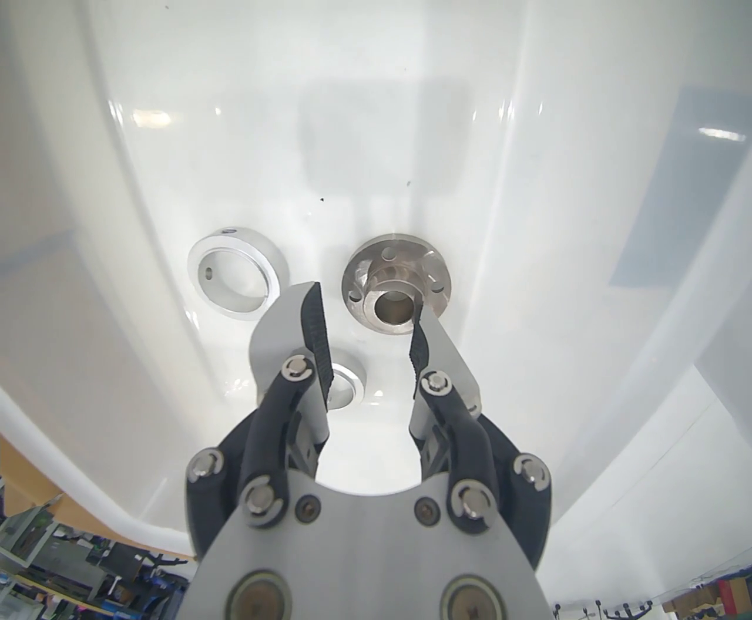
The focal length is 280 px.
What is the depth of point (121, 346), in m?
0.182
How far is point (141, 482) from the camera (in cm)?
15.5
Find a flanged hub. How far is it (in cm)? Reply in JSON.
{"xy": [396, 289], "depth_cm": 13.4}
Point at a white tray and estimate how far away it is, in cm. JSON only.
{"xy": [377, 134], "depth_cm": 11.5}
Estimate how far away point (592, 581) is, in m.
1.929
